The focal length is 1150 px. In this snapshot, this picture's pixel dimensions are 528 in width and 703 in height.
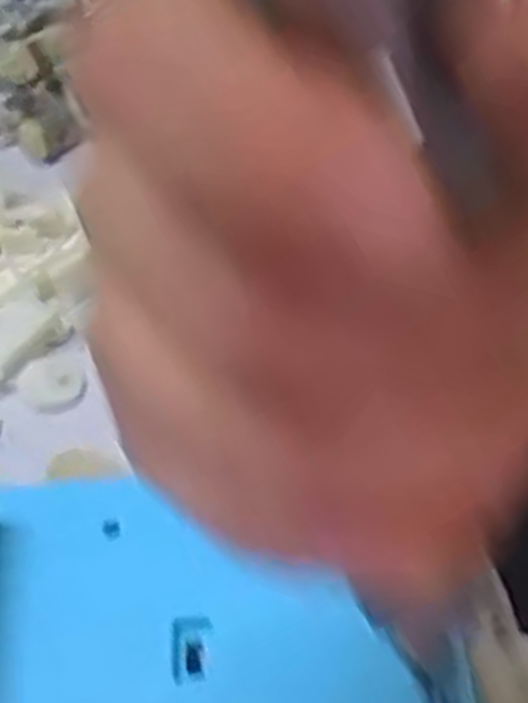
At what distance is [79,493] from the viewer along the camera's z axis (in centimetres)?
30.6

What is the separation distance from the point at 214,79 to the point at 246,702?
0.181m

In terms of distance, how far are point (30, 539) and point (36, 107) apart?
0.304 metres

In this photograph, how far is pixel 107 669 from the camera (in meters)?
0.270

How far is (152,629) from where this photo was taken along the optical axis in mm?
278

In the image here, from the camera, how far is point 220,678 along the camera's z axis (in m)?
0.269

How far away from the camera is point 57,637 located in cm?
27.6

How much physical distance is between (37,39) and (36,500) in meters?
0.327

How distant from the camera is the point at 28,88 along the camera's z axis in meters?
0.544

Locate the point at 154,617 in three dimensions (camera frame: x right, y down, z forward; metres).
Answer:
(-0.027, 0.066, 0.281)

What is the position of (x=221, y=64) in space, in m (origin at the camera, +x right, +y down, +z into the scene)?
(-0.004, -0.029, 0.118)

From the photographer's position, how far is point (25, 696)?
0.264m

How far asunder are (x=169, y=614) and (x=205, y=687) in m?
0.022

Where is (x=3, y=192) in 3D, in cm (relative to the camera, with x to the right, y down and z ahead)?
(-11.5, -7.0, 50.7)

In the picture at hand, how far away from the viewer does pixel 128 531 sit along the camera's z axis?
0.299m

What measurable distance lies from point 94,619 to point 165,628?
0.059ft
